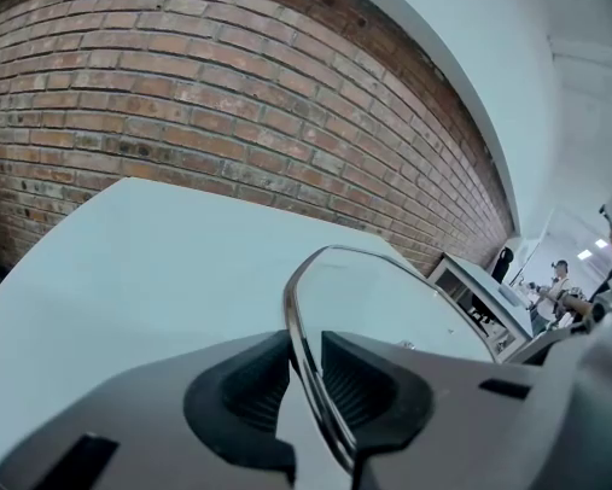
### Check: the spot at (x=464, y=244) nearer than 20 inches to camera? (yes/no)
No

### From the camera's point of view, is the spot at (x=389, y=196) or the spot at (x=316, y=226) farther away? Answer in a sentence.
Of the spot at (x=316, y=226) and the spot at (x=389, y=196), the more distant from the viewpoint is the spot at (x=389, y=196).

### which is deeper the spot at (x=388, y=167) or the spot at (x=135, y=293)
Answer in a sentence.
Seen from the camera, of the spot at (x=388, y=167) and the spot at (x=135, y=293) the further one is the spot at (x=388, y=167).

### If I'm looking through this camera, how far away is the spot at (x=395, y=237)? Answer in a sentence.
The distance from the camera to the spot at (x=395, y=237) is 34.8 inches.

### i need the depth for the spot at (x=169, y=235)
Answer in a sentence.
Along the camera's viewing axis, the spot at (x=169, y=235) is 9.0 inches out.

